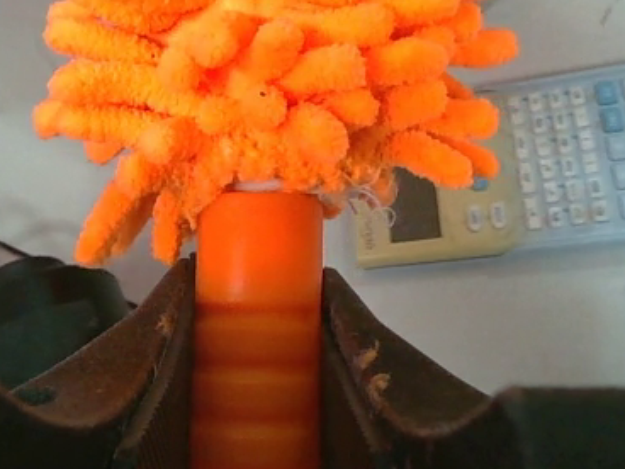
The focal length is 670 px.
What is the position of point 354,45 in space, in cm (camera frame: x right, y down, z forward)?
(0.7, -3.2, 11.3)

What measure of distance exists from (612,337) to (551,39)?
0.143 meters

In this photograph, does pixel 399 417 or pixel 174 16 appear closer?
pixel 399 417

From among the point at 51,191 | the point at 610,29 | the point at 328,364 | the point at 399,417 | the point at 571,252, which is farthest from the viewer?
the point at 51,191

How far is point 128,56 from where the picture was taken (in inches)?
4.55

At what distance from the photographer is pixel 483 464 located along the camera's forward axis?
0.042m

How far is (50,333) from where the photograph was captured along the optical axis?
0.662ft

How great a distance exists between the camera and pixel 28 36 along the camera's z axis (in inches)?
16.68

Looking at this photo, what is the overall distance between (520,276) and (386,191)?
0.601ft

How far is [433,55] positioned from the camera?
11.6cm

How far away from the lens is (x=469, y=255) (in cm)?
29.8

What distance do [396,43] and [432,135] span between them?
0.022 m

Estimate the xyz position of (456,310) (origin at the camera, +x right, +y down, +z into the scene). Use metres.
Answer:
(0.063, 0.033, 0.306)

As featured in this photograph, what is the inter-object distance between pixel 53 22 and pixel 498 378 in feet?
0.779

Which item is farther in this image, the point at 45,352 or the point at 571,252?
the point at 571,252

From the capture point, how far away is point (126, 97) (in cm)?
11.6

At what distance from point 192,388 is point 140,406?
0.040 metres

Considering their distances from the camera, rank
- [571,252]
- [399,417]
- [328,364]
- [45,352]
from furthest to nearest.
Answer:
[571,252], [45,352], [328,364], [399,417]

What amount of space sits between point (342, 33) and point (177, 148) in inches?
1.34

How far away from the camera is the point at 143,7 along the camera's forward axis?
0.111 metres

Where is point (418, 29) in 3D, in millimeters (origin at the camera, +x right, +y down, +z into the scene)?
(19, -37, 120)

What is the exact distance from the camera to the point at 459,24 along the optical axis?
12.3 centimetres

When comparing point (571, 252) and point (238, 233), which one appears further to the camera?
point (571, 252)
